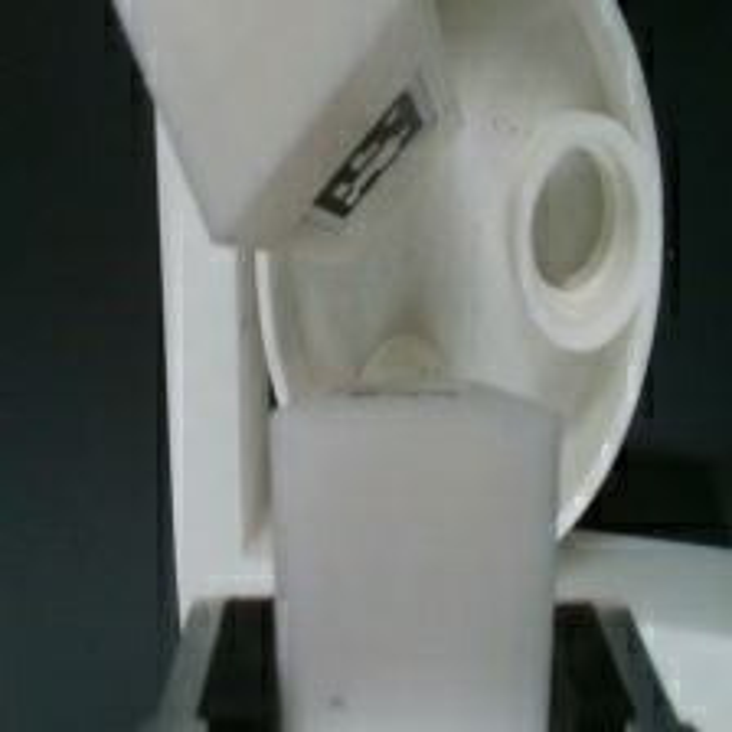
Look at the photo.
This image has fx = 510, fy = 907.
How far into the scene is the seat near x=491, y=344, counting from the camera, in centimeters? It's about 15.3cm away.
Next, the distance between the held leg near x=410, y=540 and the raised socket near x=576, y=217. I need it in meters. approx 0.107m
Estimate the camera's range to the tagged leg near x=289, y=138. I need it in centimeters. The depth is 7.0cm.
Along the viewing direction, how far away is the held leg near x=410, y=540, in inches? It's about 2.3in away.
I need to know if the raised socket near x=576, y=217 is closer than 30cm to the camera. Yep
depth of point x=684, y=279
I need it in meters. Somewhere near 0.154m.
